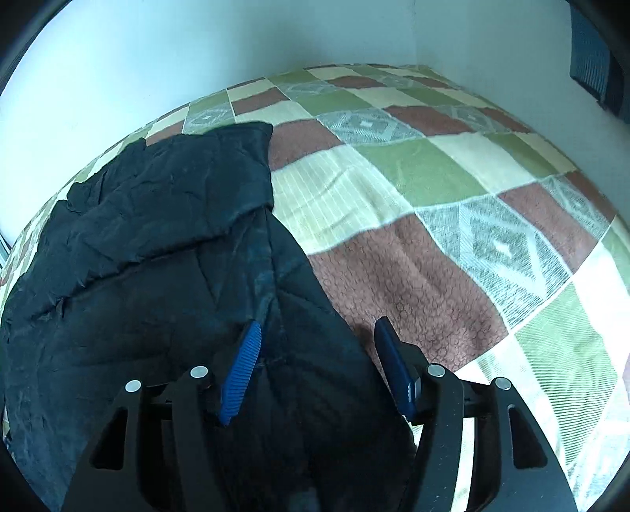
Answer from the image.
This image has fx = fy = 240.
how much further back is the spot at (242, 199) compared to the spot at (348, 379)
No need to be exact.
About 6 cm.
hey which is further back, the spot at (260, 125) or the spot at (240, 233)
The more distant is the spot at (260, 125).
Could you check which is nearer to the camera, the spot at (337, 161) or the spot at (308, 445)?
Closer: the spot at (308, 445)
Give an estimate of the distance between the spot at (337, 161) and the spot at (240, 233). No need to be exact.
Estimated: 12 cm.
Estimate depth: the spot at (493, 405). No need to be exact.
5 cm or so.
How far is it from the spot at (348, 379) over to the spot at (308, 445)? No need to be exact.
Looks like 4 cm.
